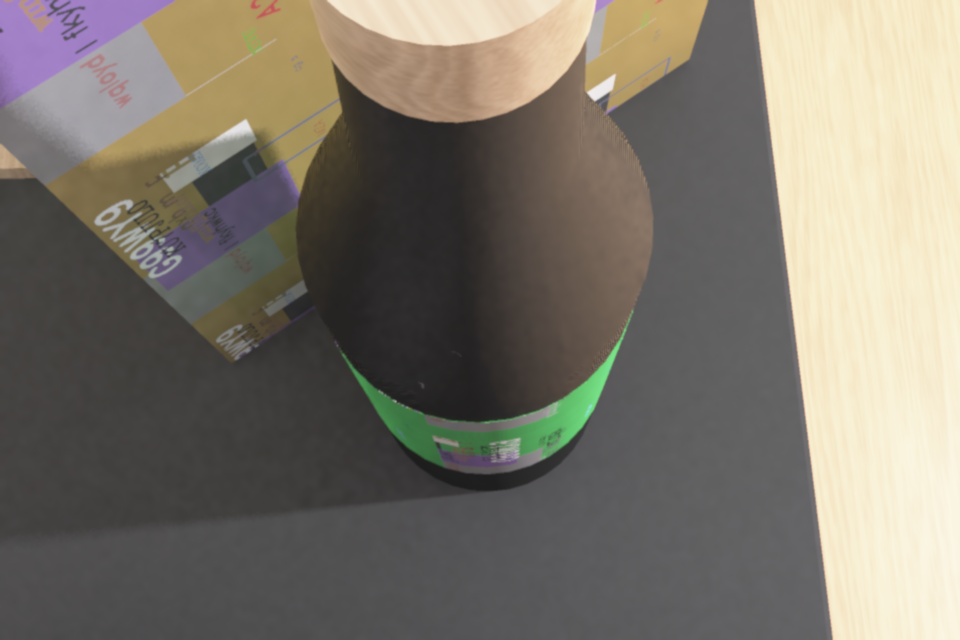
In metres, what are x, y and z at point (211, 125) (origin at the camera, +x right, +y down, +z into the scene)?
(-0.049, -0.035, 0.218)

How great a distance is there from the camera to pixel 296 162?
0.831ft

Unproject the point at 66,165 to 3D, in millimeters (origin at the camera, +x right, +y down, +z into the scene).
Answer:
(-69, -26, 200)

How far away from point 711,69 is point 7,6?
0.240 metres

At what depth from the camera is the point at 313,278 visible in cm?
19.4

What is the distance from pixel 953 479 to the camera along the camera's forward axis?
937 millimetres

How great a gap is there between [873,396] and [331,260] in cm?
84.3

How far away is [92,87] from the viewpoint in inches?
7.33

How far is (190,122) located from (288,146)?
0.111 feet

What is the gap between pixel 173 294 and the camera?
0.894 feet

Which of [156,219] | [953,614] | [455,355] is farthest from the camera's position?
[953,614]

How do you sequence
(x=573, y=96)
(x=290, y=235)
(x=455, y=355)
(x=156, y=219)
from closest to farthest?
1. (x=573, y=96)
2. (x=455, y=355)
3. (x=156, y=219)
4. (x=290, y=235)

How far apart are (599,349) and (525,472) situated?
0.111m

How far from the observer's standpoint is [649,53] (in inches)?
13.05

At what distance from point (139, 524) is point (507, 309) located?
19.0cm

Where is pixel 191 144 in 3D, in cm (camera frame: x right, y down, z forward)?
(-5.3, -3.2, 22.0)

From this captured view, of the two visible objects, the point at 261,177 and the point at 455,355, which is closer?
the point at 455,355

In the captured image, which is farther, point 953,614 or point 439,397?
point 953,614

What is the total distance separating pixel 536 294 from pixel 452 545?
0.165 metres

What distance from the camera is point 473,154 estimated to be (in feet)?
0.440

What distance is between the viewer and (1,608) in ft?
1.061

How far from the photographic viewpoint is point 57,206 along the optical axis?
0.351 meters

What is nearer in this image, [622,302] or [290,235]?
[622,302]
